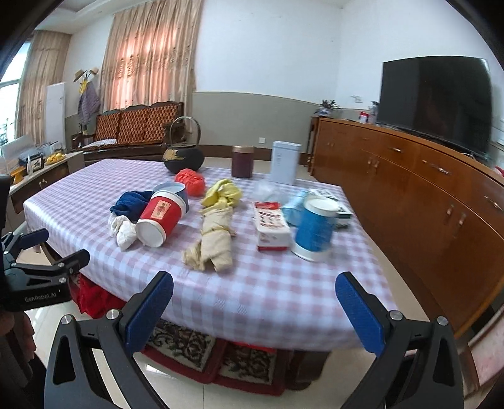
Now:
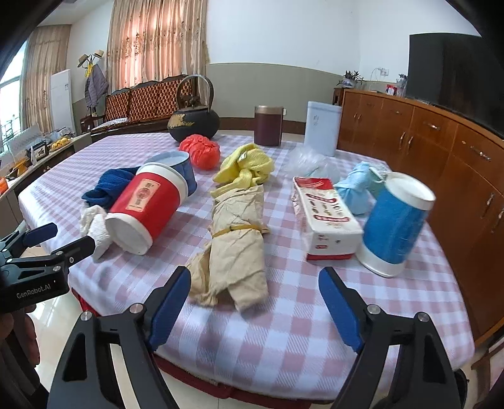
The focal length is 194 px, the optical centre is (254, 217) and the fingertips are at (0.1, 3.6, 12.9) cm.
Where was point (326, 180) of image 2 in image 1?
[276, 203]
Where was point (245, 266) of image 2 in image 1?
[220, 247]
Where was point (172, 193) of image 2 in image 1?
[177, 210]
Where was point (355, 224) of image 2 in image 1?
[286, 228]
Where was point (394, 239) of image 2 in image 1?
[311, 235]
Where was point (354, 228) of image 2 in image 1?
[285, 230]
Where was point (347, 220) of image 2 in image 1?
[283, 226]
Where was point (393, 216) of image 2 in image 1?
[308, 221]
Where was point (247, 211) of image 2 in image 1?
[221, 220]
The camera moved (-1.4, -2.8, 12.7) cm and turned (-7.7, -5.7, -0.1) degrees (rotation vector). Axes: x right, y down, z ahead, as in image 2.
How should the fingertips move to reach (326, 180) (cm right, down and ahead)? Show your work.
In image 1: (276, 203)
Lens distortion: too large to triangulate
Depth by eye ≈ 23.4 cm
Right of the camera ≈ 9.3 cm
Down from the camera ≈ -4.8 cm
Offset = (right, down, depth) - fingertips = (9.3, -4.8, 23.4) - (0.1, 3.6, 12.9) = (9.2, -8.4, 10.5) cm
Is that point where the fingertips would close? no
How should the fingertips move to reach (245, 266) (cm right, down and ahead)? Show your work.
In image 1: (220, 247)
Lens distortion: small
Without the rotation = (220, 247) rotated by (7.7, 5.7, 0.1) degrees = (240, 220)
Disparity in y = 220 - 266 = -46 px
Pixels from centre = 220 - 217 = 3 px
Depth = (focal length × move down - pixels from centre × move ahead) / disparity = (194 × (-2.8) - 3 × 12.7) / (-46) = (-543.2 - 38.1) / (-46) = -581.3 / (-46) = 12.6 cm
Right of the camera = (x - centre x) × depth / focal length = (245 - 254) × 12.6 / 194 = -0.6 cm
Down from the camera = (y - centre y) × depth / focal length = (266 - 217) × 12.6 / 194 = 3.2 cm
Offset = (right, down, depth) - fingertips = (-0.6, 3.2, 12.6) - (0.1, 3.6, 12.9) = (-0.7, -0.4, -0.3) cm
Is that point where the fingertips would close? yes
